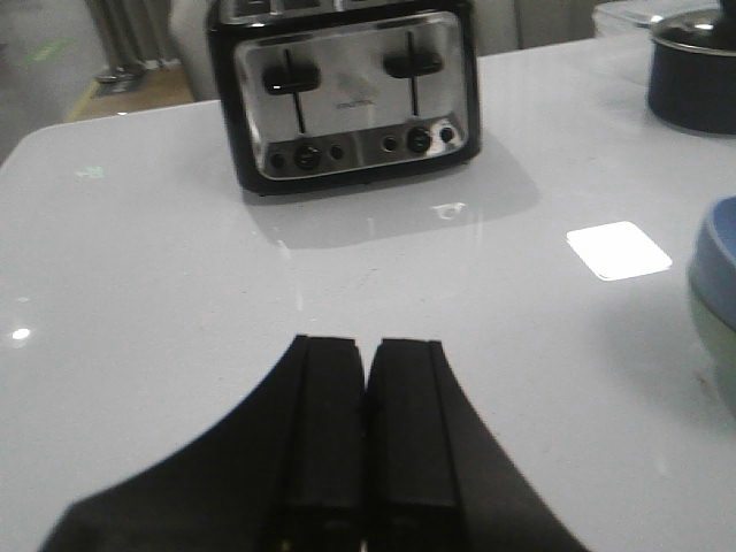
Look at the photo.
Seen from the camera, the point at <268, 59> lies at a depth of 51.4 cm.
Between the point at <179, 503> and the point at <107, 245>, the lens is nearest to the point at <179, 503>.
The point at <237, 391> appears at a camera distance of 38.0 cm.
